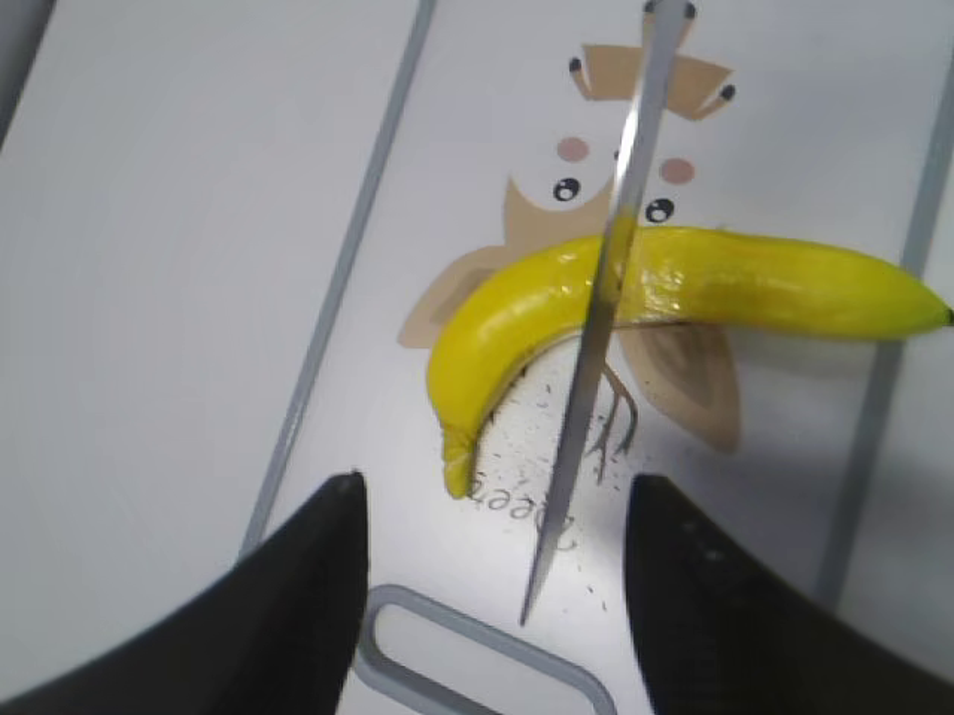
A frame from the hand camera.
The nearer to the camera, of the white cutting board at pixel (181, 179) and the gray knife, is the gray knife.
